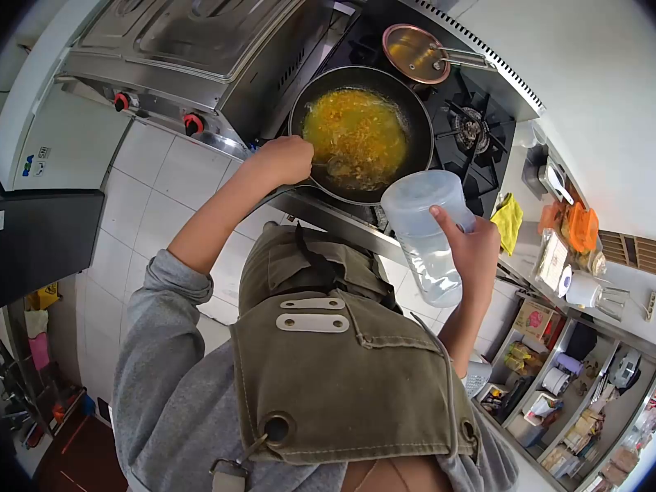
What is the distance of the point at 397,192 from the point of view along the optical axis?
381mm

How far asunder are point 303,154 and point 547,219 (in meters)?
1.241

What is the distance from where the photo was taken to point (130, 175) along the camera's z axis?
0.984m

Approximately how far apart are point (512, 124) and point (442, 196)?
0.616 meters

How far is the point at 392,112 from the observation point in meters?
0.487

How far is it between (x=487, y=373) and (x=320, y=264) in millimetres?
1612

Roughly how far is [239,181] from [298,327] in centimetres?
18.7

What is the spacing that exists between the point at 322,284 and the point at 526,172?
0.937m

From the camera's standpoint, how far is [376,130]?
0.497m

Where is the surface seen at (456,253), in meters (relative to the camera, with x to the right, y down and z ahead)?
(0.157, 0.009, 0.280)

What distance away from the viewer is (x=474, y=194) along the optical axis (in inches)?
23.69

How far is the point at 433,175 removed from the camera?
347 millimetres

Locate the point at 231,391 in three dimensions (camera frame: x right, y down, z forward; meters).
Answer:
(-0.074, 0.110, 0.157)

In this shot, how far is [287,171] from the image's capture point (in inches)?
11.86

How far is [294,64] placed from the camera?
18.13 inches

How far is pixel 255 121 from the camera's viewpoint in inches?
19.13

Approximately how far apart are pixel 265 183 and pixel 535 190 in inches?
41.25

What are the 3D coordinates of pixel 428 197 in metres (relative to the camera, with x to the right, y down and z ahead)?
(0.133, -0.064, 0.309)
